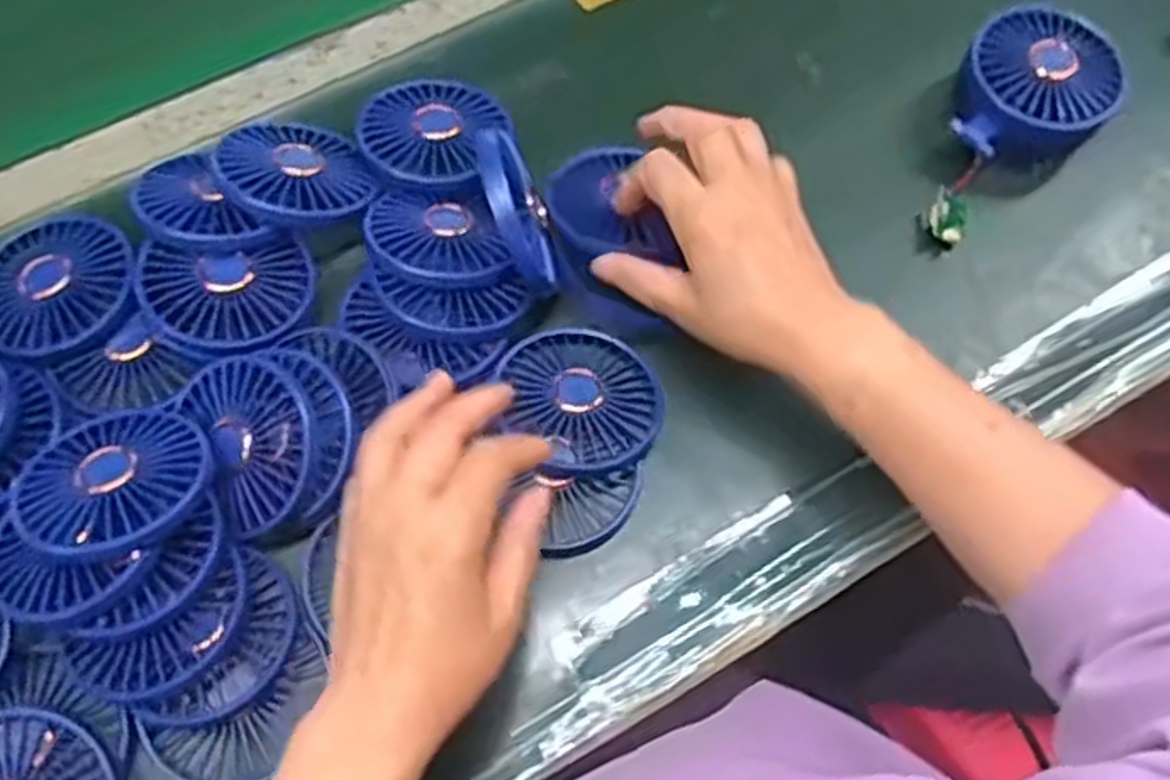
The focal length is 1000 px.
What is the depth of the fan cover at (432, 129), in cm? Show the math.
Edges: (355, 126), (508, 126)
Actual size ≈ 8.7 cm
Size in pixels = 508 - 355 = 153 px
Distance = focal length · actual size / size in pixels = 1000 · 8.7 / 153 = 56.9 cm
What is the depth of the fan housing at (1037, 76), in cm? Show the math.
Edges: (955, 85), (1125, 85)
Actual size ≈ 9.9 cm
Size in pixels = 1125 - 955 = 170 px
Distance = focal length · actual size / size in pixels = 1000 · 9.9 / 170 = 58.2 cm
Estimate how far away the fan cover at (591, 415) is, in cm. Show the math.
Edges: (506, 410), (665, 409)
Actual size ≈ 8.2 cm
Size in pixels = √((665 - 506)² + (410 - 409)²) = 159 px
Distance = focal length · actual size / size in pixels = 1000 · 8.2 / 159 = 51.6 cm
